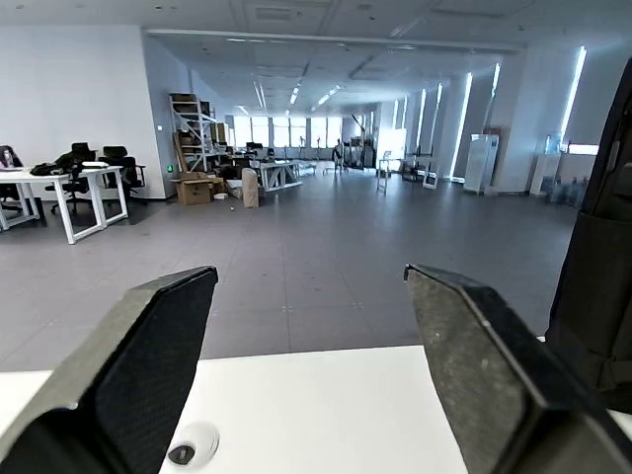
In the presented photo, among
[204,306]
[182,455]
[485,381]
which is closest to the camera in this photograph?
[485,381]

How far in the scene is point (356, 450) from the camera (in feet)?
1.079

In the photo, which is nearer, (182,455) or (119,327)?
(119,327)

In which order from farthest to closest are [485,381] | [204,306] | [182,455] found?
1. [182,455]
2. [204,306]
3. [485,381]

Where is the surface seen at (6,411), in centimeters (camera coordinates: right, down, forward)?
(-38.1, 19.3, 36.0)

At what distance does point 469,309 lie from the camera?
2.55 inches

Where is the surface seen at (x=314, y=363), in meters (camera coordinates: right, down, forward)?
(0.001, 0.164, 0.453)

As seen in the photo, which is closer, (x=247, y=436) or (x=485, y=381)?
(x=485, y=381)

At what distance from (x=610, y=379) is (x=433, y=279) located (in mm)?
477

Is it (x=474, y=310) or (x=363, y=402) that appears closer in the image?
(x=474, y=310)

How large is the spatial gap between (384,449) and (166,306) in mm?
348

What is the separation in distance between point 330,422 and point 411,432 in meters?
0.095

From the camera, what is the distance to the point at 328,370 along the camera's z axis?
0.441 meters

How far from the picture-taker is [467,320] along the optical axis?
0.065 meters

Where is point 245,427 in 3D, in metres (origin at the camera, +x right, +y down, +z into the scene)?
(-0.080, 0.202, 0.354)

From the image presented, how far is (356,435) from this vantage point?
0.345 meters

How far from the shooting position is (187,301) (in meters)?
0.080

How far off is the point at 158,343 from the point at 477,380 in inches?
2.73

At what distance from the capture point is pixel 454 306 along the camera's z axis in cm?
7.0

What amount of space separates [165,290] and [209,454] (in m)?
0.333

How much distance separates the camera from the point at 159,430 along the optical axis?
0.068 meters

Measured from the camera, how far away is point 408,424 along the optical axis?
36.1 centimetres

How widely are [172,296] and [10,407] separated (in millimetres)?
489
